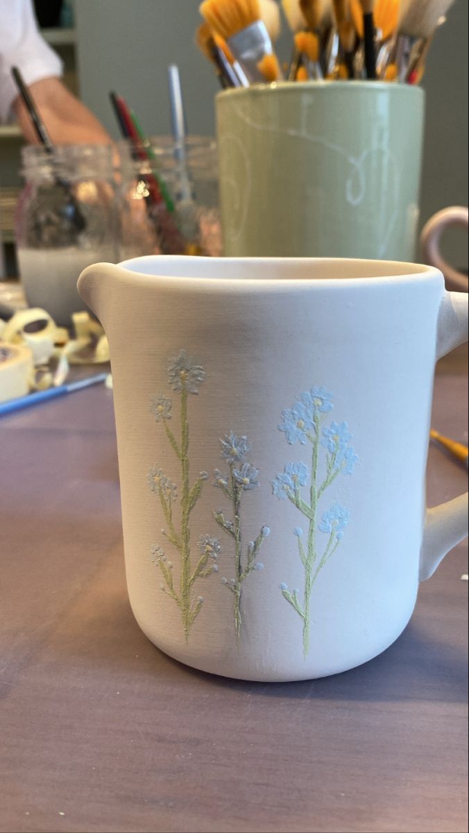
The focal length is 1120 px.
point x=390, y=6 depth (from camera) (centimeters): 58.0
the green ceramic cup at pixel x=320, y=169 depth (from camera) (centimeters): 60.4
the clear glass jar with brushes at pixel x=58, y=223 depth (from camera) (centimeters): 71.3
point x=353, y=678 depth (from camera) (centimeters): 38.4
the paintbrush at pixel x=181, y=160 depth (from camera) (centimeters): 72.6
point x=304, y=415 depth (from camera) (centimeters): 36.5
